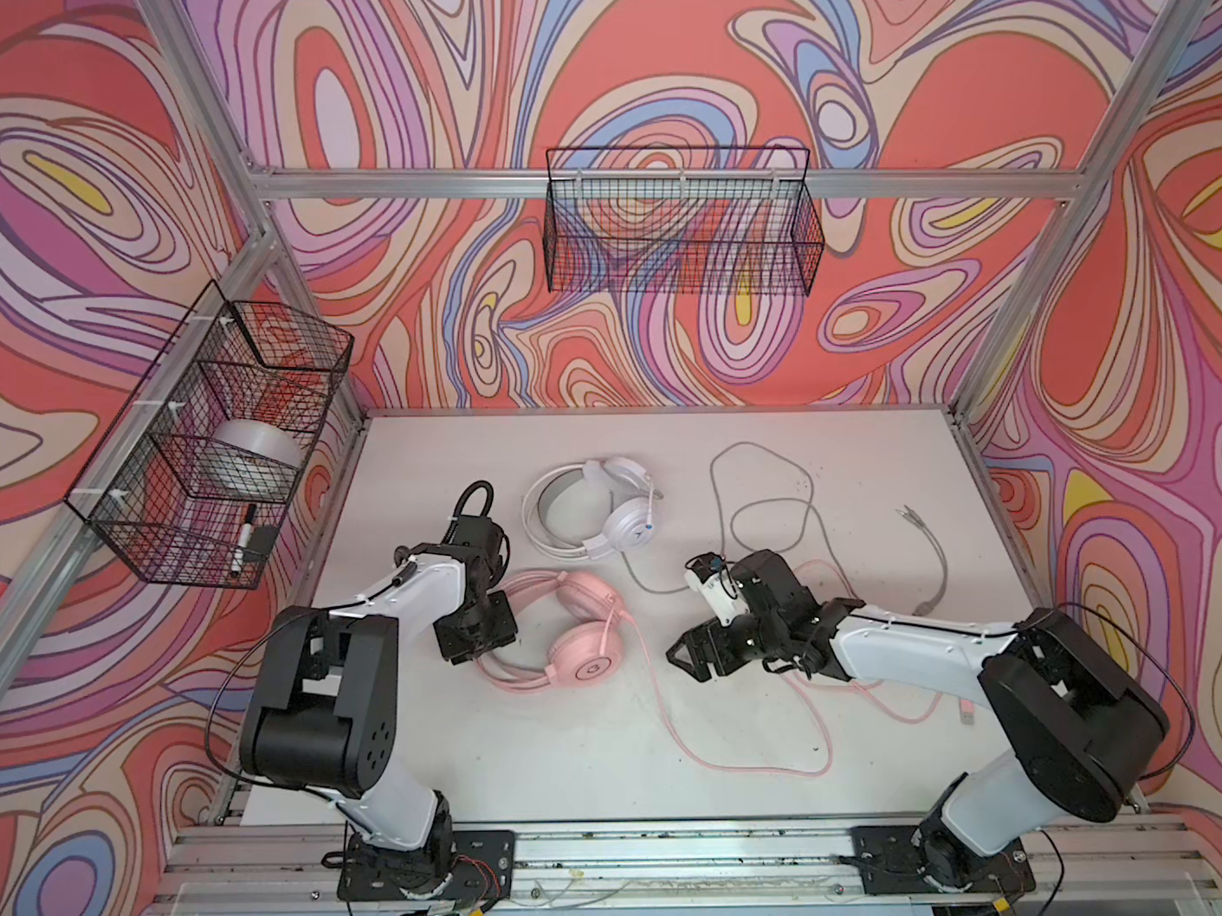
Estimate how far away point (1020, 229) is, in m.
1.012
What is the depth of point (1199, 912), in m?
0.720
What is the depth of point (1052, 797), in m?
0.483
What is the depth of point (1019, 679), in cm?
46.8
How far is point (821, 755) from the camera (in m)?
0.833
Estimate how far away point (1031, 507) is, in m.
1.076
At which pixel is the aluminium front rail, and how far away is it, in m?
(765, 867), 0.754 m
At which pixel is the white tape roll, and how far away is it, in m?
(242, 459), 0.711 m
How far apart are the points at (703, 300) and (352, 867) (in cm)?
96.0
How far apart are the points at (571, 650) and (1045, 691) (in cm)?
53.4
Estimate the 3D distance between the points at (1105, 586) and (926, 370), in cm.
50.6
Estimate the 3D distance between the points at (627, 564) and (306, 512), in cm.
56.8
